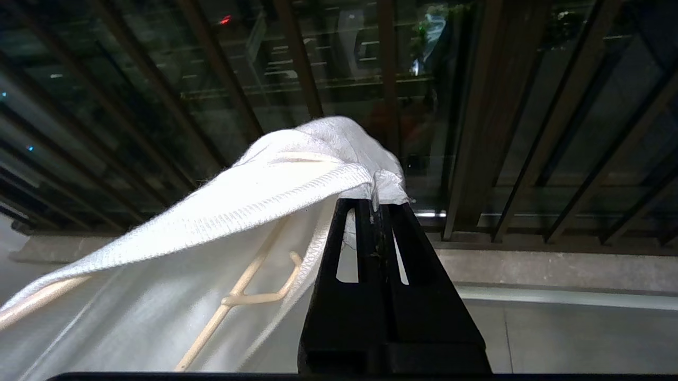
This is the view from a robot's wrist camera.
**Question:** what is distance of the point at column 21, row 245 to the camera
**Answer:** roughly 129.8 cm

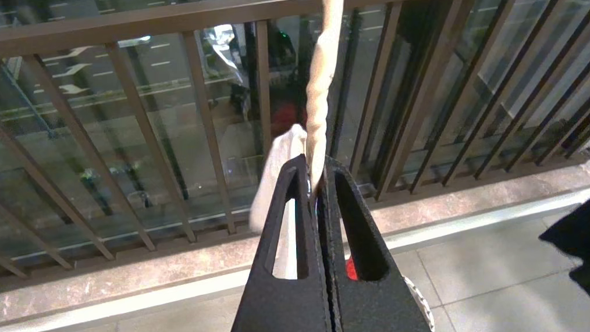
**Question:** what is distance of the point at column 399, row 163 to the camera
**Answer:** roughly 126.3 cm

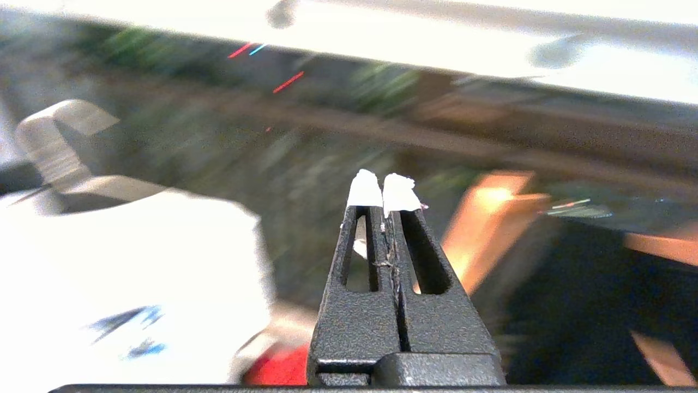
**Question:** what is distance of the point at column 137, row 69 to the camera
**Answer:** roughly 101.4 cm

